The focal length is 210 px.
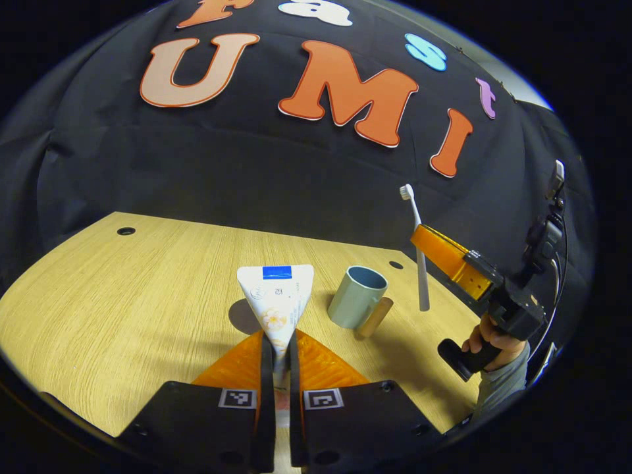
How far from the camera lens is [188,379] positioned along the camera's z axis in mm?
163

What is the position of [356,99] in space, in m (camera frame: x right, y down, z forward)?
(0.136, -0.436, 0.469)

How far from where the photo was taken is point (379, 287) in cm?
36.2

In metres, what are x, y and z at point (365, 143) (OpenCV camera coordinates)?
(0.159, -0.314, 0.564)

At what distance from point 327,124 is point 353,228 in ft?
1.31

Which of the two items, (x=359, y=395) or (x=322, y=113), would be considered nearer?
(x=359, y=395)

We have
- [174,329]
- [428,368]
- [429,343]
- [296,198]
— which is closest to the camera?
[174,329]

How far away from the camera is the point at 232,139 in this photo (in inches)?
17.88

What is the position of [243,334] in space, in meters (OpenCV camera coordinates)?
(-0.104, 0.169, 0.276)

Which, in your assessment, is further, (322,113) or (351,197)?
(351,197)

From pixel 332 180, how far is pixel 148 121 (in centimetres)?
55.9

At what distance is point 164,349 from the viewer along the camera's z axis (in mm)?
187

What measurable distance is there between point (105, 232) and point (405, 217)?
1.01 m

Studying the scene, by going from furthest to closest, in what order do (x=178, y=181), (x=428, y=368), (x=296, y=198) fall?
(x=296, y=198) > (x=178, y=181) > (x=428, y=368)

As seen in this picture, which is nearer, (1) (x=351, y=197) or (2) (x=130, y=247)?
(2) (x=130, y=247)

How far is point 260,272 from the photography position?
0.12 m

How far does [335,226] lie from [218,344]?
0.55 meters

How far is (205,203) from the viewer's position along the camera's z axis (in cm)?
52.9

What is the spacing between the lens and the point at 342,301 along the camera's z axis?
0.35 metres

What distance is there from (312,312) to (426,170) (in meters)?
0.68

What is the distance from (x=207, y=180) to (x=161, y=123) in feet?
0.77

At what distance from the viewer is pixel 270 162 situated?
52.3cm

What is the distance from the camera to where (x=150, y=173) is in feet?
1.37
